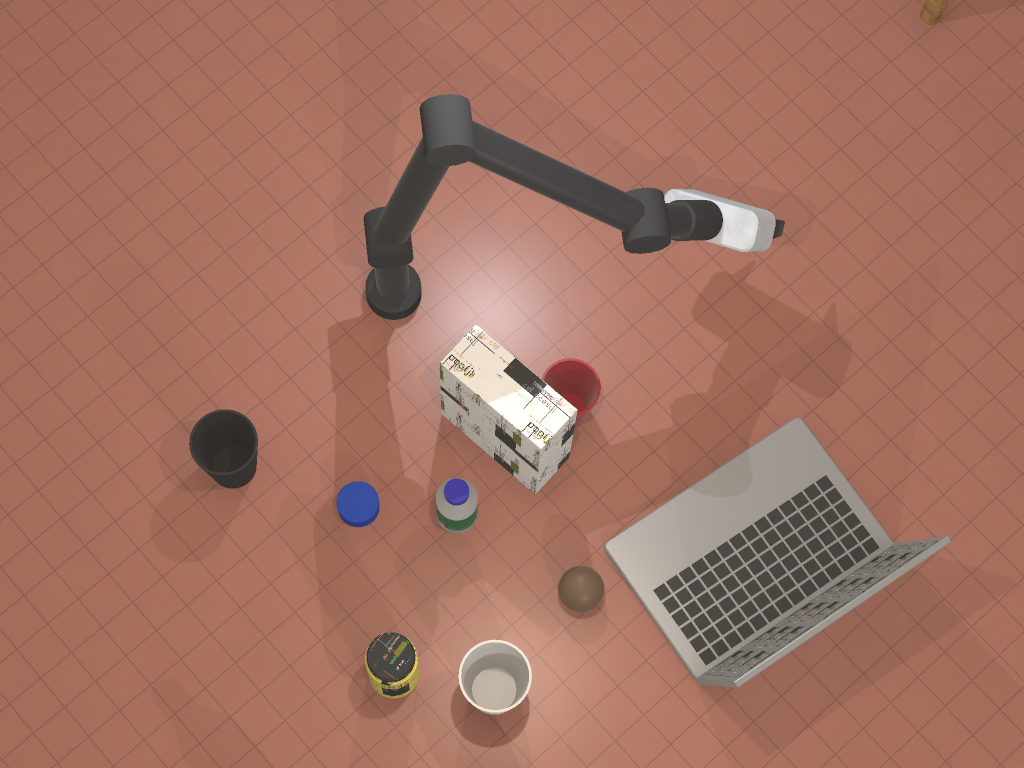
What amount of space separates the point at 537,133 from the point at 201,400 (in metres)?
0.56

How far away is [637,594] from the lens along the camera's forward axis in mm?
2462

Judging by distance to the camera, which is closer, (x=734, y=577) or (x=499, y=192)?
(x=734, y=577)

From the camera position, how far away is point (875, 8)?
8.944 feet

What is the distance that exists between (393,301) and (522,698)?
539 mm

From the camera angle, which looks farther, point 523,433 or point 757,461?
point 757,461

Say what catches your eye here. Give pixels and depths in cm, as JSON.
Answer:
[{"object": "cylinder", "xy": [358, 504], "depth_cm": 247.2}, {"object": "cup", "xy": [495, 676], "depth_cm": 243.4}]

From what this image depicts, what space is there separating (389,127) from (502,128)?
0.15 meters

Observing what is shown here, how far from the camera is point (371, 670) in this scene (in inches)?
91.28

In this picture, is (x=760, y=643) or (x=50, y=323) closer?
(x=760, y=643)

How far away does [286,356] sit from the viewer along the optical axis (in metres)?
2.56

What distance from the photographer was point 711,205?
2.37m

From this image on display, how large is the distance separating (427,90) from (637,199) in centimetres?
51.5

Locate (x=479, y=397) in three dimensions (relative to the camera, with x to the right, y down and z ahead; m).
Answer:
(-0.038, 0.016, 2.333)

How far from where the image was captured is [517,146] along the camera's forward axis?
2.17m

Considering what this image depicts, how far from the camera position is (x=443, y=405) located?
249.4 cm

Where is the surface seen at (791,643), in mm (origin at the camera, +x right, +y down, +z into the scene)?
(313, 291, 2265)

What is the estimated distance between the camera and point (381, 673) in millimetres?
2317
